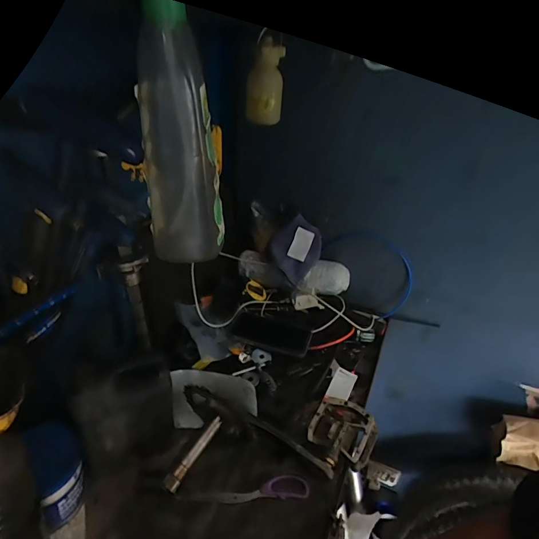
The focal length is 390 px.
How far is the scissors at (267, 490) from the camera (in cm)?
58.3
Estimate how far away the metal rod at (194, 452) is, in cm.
56.8
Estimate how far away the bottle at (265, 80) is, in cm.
45.8
